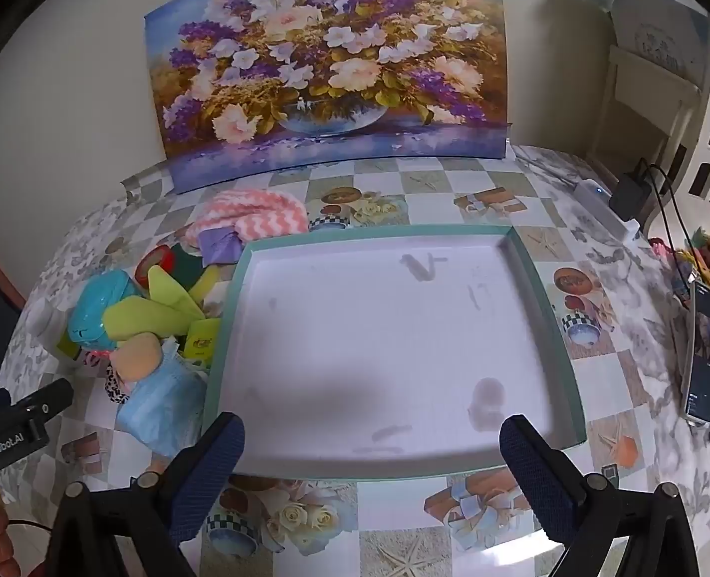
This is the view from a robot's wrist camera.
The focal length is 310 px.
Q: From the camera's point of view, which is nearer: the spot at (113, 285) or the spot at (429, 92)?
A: That would be the spot at (113, 285).
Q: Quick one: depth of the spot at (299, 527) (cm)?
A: 17.2 centimeters from the camera.
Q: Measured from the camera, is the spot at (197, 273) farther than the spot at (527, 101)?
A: No
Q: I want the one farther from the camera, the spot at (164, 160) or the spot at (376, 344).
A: I think the spot at (164, 160).
